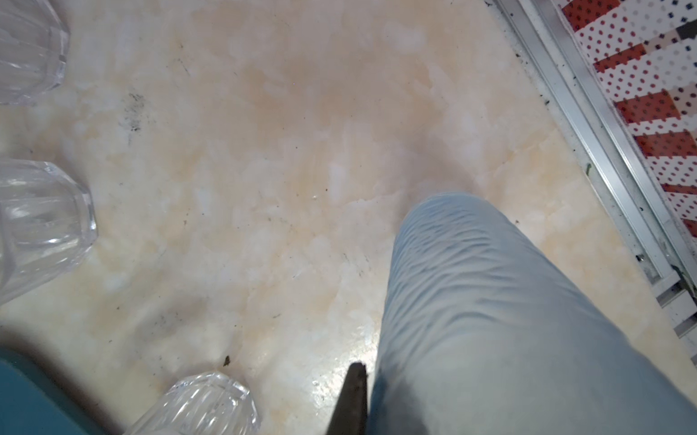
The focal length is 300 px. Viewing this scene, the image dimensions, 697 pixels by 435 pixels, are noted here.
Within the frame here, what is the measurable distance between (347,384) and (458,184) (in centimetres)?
14.0

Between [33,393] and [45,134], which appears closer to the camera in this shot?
[45,134]

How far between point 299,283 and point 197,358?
3.39 inches

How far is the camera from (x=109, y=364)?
0.217 m

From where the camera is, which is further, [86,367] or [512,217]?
[86,367]

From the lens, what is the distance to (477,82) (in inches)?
7.04

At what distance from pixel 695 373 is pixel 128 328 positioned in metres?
0.397

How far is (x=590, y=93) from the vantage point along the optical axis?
0.211m

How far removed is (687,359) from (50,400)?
0.429 metres

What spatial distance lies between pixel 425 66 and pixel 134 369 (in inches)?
10.41

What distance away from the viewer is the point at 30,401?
0.218 metres

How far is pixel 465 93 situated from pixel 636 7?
0.385 ft

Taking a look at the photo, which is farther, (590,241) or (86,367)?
(86,367)

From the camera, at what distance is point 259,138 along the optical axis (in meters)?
0.190

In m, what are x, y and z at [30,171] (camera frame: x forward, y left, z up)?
(0.180, 0.172, 0.023)

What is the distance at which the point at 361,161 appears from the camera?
189mm

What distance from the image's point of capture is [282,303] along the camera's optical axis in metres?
0.206

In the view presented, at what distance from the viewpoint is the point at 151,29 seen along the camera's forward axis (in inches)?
7.24

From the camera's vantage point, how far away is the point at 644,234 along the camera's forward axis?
20.9cm

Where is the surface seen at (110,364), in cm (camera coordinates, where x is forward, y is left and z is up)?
(21.7, 15.8, -9.1)

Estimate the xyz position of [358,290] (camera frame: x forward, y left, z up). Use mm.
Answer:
(202, -8, -45)
